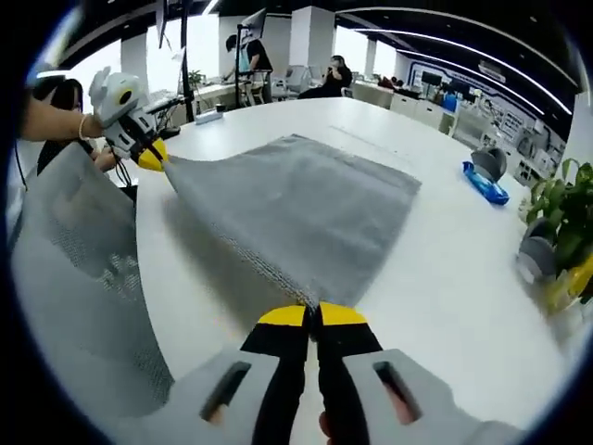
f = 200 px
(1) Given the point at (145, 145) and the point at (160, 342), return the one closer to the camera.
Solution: The point at (160, 342)
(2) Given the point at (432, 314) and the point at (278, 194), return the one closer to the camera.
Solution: The point at (432, 314)
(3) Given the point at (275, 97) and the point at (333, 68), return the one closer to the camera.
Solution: The point at (333, 68)
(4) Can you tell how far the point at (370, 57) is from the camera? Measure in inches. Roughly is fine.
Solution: About 178 inches
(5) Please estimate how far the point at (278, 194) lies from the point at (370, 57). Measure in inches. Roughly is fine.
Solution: About 275 inches
